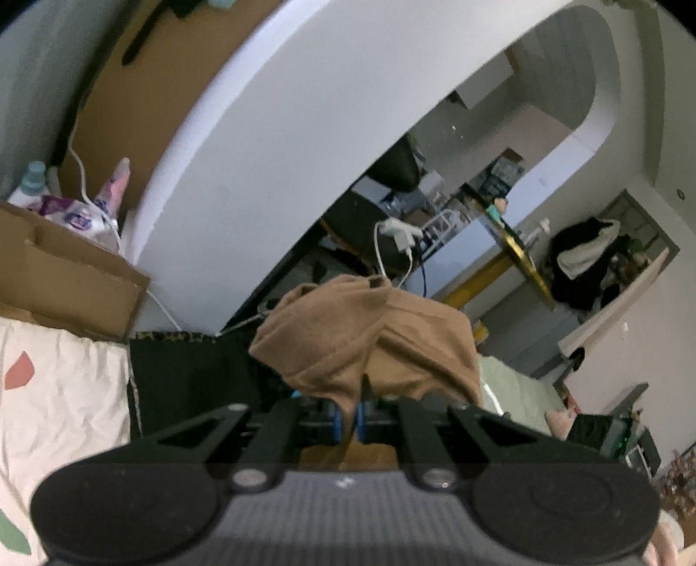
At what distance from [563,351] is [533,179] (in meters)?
1.136

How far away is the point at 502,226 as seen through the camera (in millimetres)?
889

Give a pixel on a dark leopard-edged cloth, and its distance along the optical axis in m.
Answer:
(192, 375), 0.511 m

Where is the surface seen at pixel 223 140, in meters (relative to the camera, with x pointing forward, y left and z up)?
(0.362, 0.162, 0.225)

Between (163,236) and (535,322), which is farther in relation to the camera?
(535,322)

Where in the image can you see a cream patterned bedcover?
(61, 401)

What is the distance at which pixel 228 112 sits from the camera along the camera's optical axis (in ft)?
1.082

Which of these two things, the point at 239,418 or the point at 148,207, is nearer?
the point at 239,418

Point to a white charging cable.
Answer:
(409, 266)

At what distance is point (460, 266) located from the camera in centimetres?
192.9

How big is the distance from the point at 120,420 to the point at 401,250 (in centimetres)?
78.5

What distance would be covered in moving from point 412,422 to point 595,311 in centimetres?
272.6

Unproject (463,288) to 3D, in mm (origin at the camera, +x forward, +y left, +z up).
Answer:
(1165, -458, 76)

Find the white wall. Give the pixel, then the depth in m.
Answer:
(279, 144), 0.391 m

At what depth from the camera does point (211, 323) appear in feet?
2.051

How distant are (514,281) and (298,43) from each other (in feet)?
8.901

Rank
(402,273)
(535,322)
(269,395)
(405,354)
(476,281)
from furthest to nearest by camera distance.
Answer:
1. (535,322)
2. (476,281)
3. (402,273)
4. (269,395)
5. (405,354)

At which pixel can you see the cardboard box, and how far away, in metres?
[74,279], 0.379 metres

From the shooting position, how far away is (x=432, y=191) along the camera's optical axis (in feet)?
7.524

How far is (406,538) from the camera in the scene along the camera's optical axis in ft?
0.146

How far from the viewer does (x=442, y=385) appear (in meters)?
0.174

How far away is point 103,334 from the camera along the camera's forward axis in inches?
19.73
